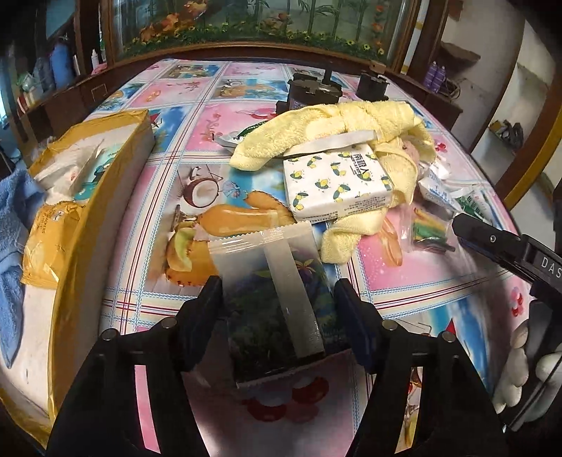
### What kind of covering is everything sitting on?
a colorful food-print tablecloth

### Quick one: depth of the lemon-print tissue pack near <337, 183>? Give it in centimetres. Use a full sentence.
The lemon-print tissue pack near <337, 183> appears at a camera distance of 14.0 centimetres.

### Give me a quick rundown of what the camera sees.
A cluttered table with a crinkled packet near the front, a lemon-print pack and a pale yellow cloth behind it, and some smaller packets to the right. A yellow-edged box with more items sits on the left. Black gripper fingers reach in from the bottom, and another black device with a pale gripper is at the right edge.

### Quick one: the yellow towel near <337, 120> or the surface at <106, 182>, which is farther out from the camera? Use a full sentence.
Between the surface at <106, 182> and the yellow towel near <337, 120>, the more distant from the lens is the yellow towel near <337, 120>.

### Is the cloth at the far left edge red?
No, it's blue.

